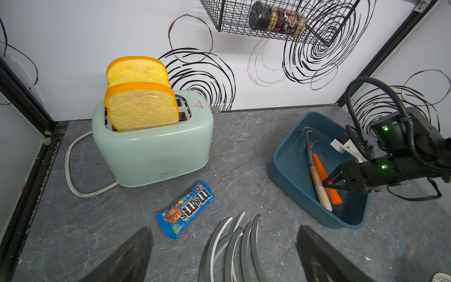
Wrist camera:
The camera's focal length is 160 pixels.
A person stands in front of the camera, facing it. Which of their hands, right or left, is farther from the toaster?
Left.

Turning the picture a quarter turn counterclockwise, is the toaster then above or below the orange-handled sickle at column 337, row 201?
Below.

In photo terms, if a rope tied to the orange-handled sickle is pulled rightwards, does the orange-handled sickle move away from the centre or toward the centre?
Away from the centre.

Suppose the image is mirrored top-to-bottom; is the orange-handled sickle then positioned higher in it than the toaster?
Yes.

